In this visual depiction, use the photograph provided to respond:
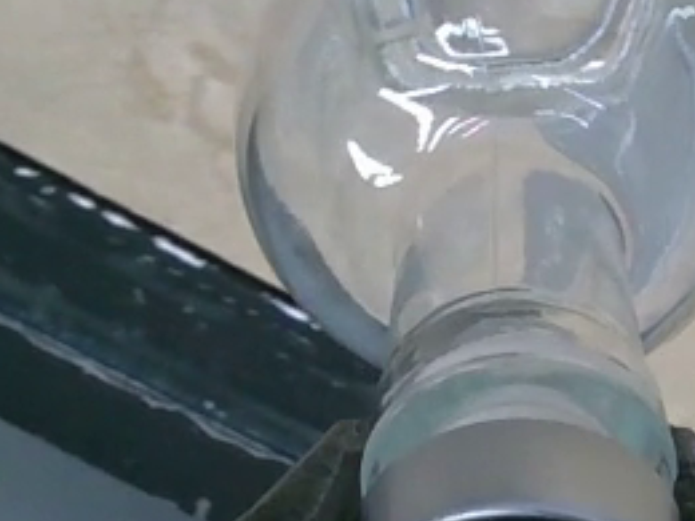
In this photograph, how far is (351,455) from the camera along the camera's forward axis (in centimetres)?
12.9

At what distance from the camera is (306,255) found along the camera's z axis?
195mm

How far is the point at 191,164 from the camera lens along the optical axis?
1.313 ft

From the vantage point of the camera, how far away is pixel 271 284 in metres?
0.415

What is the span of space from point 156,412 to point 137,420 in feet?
0.033

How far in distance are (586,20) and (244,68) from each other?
218 millimetres

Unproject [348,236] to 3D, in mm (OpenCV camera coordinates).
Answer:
(1, -4, 184)

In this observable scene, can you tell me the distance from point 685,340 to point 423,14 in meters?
0.232

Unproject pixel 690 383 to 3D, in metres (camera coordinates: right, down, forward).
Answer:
(0.117, 0.042, 0.384)

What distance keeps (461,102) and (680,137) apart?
0.033 meters

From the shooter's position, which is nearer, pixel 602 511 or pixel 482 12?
pixel 602 511

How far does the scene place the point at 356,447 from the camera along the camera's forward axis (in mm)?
132

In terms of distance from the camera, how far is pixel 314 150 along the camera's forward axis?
18.8 cm

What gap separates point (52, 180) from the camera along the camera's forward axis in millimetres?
418

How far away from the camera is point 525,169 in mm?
163

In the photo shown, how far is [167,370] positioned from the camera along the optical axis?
1.451ft

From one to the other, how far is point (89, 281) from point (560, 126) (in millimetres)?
293

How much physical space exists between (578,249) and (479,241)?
0.013 metres

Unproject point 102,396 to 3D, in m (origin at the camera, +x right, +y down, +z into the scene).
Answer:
(-0.090, 0.052, 0.453)
